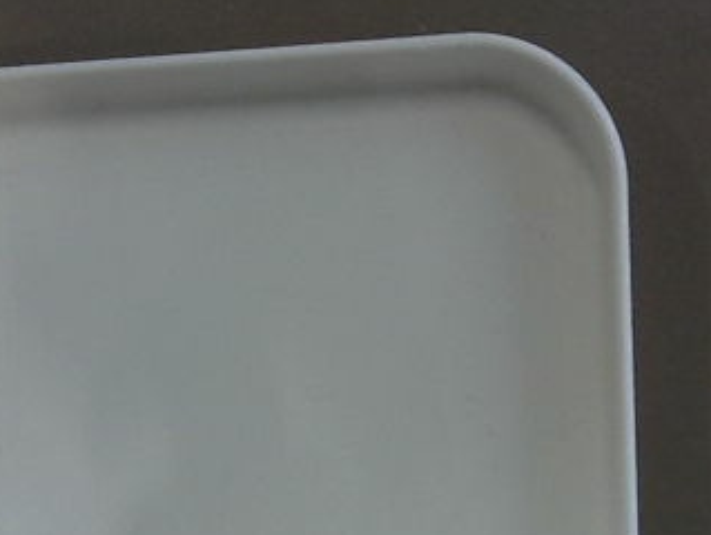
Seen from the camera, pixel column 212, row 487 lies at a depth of 25.4 centimetres.
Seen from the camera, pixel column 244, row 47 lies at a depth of 25.5 centimetres.
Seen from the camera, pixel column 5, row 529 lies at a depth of 26.8 centimetres.
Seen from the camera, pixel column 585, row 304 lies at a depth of 23.1 centimetres.
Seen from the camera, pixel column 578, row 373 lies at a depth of 23.2 centimetres.
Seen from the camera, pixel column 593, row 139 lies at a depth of 22.6 centimetres.
